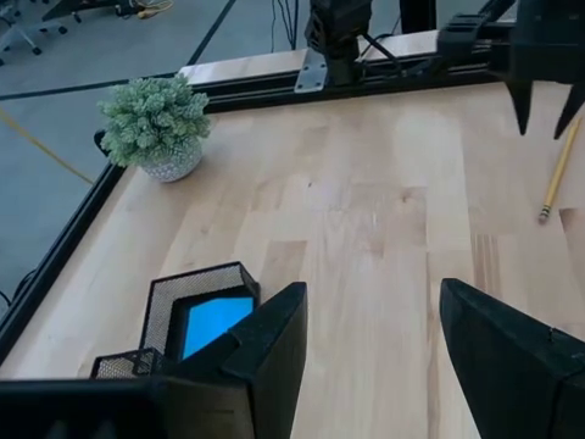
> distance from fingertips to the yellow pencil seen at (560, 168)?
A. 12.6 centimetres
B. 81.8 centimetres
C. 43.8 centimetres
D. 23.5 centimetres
C
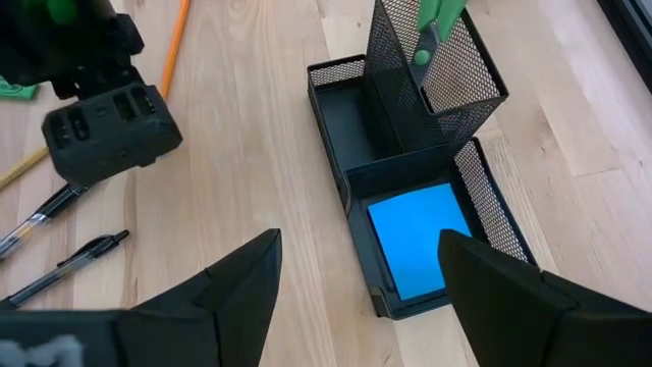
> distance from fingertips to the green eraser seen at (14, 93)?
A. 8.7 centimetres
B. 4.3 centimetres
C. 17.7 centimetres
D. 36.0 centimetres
D
